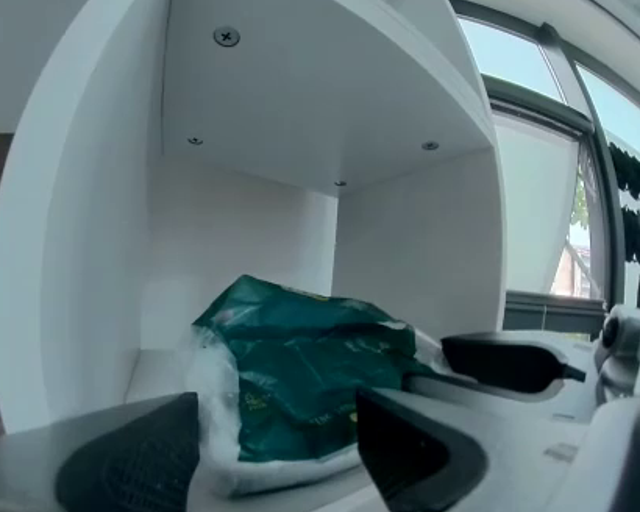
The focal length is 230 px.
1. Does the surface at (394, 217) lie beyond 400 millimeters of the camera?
no
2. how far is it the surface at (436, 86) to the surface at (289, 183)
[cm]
21.3 centimeters
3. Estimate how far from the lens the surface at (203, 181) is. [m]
0.262 meters
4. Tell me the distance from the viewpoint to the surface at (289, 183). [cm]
31.1 centimeters
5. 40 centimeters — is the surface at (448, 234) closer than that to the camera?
yes
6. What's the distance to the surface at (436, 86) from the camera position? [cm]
13.4 centimeters
